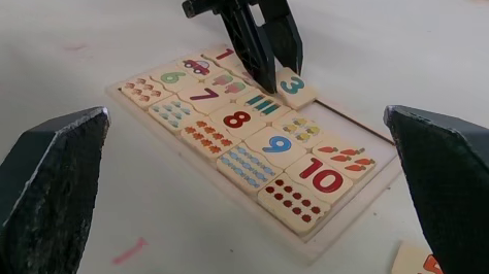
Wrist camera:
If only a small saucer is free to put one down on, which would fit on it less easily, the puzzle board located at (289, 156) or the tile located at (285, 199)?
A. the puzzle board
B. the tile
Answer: A. the puzzle board
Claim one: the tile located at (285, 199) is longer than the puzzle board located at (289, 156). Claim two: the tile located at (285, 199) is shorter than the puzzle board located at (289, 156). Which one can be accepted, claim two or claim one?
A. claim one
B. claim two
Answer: B. claim two
